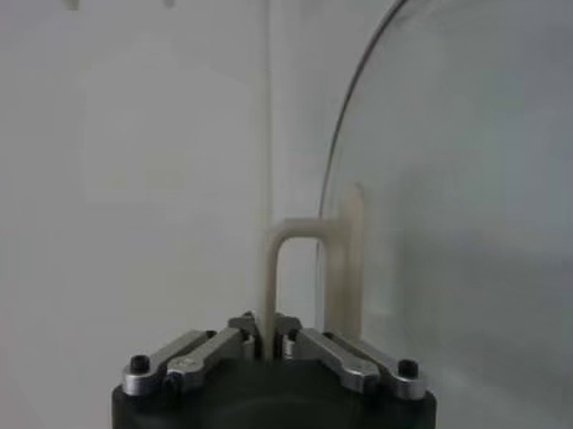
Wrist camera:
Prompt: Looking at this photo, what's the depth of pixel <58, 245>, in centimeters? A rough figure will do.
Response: 50

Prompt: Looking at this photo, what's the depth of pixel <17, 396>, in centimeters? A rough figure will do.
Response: 50

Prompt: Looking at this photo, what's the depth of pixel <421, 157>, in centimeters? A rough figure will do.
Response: 22

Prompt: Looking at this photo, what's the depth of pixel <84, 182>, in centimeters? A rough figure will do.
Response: 50

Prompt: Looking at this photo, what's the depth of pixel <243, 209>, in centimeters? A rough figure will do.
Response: 54

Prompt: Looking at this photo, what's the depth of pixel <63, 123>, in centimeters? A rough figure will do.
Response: 50

